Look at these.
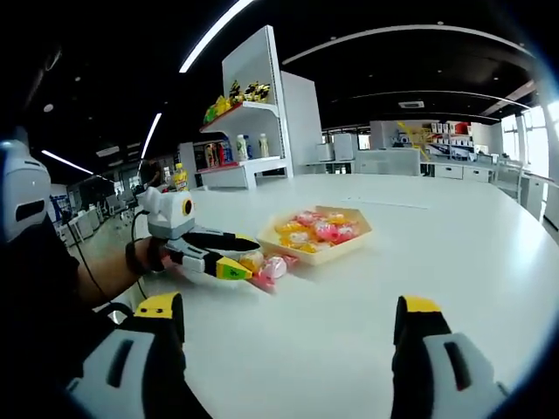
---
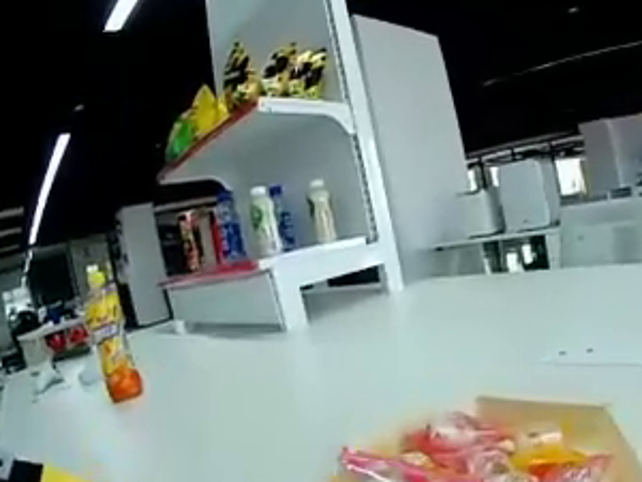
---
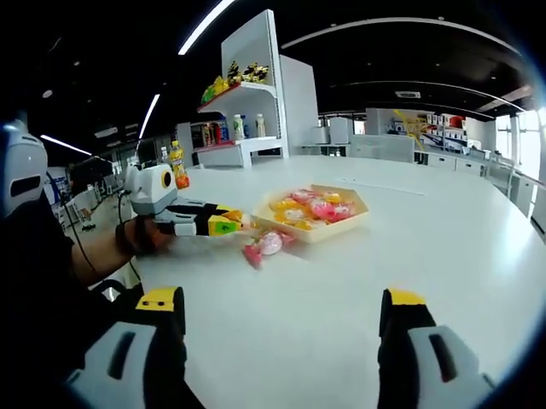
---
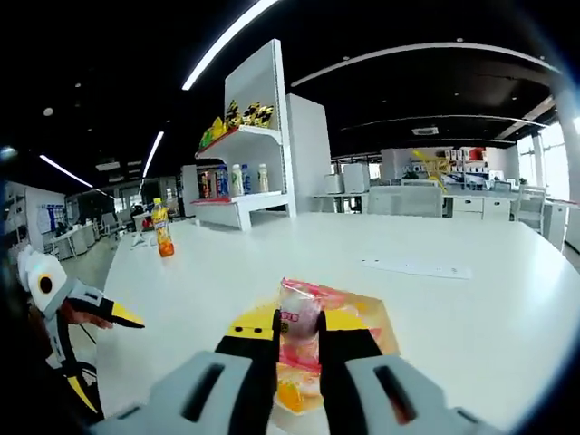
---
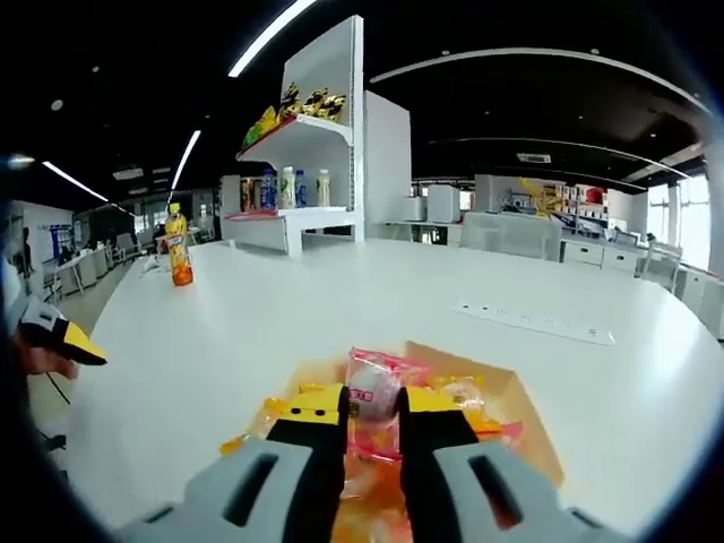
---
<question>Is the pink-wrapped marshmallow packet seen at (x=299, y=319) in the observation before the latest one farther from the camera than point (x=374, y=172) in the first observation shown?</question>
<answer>nope</answer>
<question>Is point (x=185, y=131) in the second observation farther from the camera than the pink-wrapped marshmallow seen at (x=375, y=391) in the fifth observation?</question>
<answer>yep</answer>
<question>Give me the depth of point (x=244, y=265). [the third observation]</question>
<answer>about 22.6 cm</answer>
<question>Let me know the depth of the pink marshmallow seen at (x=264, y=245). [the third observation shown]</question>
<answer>about 23.4 cm</answer>
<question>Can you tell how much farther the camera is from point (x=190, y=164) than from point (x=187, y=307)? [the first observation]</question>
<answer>about 586.5 cm</answer>
